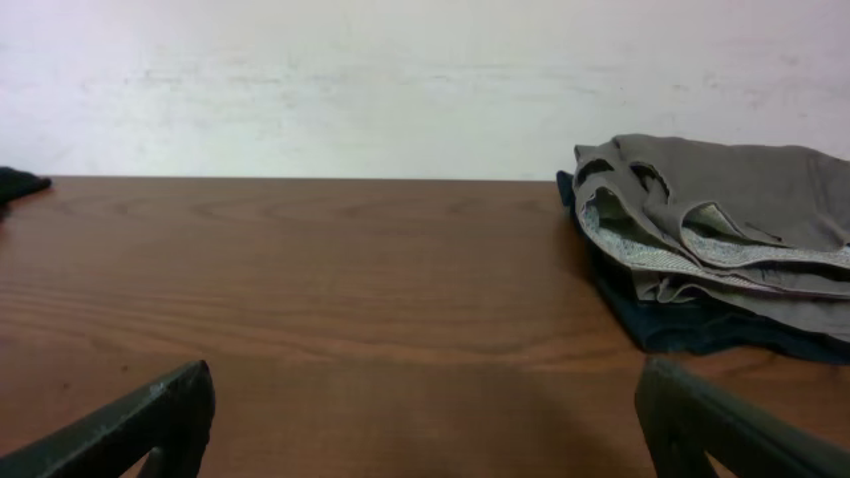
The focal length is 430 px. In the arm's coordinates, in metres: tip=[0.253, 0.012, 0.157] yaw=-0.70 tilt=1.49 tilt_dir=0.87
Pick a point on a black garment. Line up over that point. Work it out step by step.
Black garment: at (704, 325)
Going straight down, the gripper lands: below the image
Error right in the image ≈ 0.203 m
Error up in the image ≈ 0.181 m
Image right, in the arm's axes = (cos(yaw), sin(yaw)) = (cos(-0.70), sin(-0.70)) = (0.765, -0.644)
Image up, in the arm's axes = (-sin(yaw), cos(yaw)) = (0.644, 0.765)
Move = error right × image right + error up × image up = 0.203 × (0.765, -0.644) + 0.181 × (0.644, 0.765) = (0.272, 0.008) m
Goal = tip + move = (0.253, 0.012) + (0.272, 0.008) = (0.525, 0.020) m
Length of the move = √(0.272² + 0.008²) = 0.272 m
Already lined up (within 0.02 m)? 0.272 ≥ 0.02, so no
